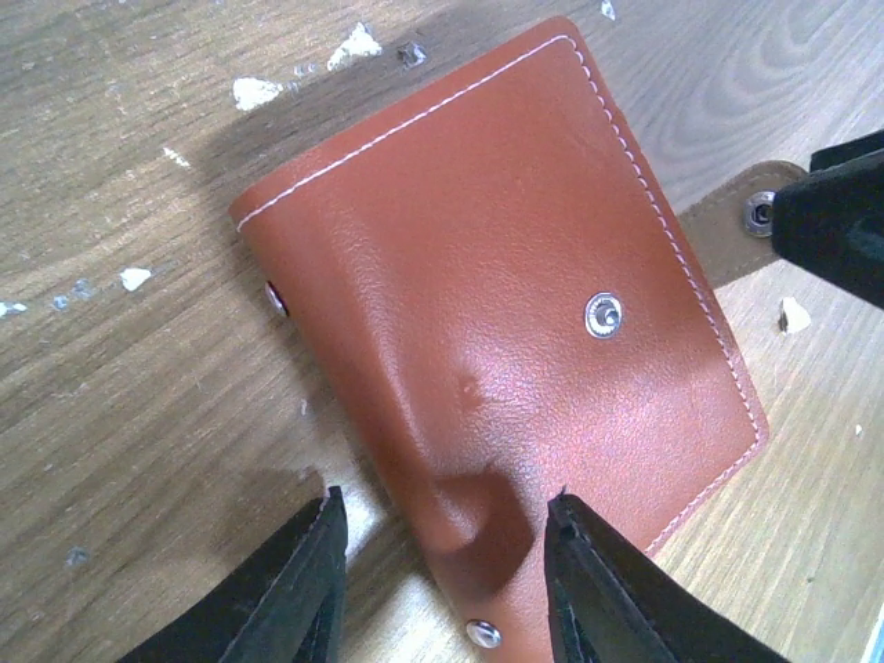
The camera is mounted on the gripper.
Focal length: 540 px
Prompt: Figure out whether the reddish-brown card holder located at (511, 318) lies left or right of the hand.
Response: For alignment with the reddish-brown card holder, the direction of travel is right.

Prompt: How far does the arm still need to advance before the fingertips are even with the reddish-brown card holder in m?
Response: The approach-axis offset between the TCP and the reddish-brown card holder is 0.017 metres.

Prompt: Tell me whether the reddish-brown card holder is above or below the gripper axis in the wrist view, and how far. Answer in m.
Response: In the end effector frame, the vertical misalignment between the approach axis and the reddish-brown card holder is 0.034 metres up.

